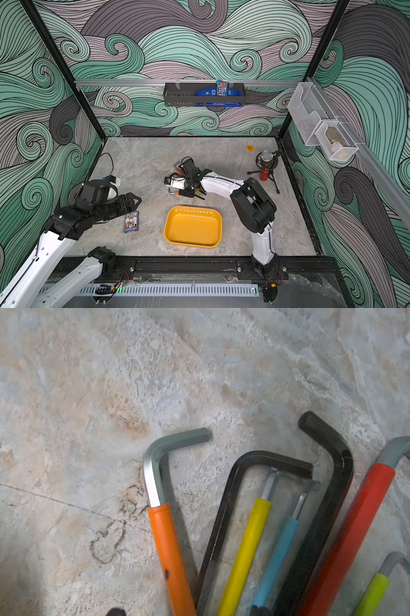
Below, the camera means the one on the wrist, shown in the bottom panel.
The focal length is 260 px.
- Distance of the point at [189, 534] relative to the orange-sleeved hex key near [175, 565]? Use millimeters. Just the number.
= 21
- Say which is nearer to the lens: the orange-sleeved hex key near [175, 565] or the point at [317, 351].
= orange-sleeved hex key near [175, 565]
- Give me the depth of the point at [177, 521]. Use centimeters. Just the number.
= 14.3
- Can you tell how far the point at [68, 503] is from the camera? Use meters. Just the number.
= 0.125
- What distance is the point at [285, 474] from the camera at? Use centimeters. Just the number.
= 16.6
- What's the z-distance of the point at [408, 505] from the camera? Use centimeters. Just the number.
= 19.6
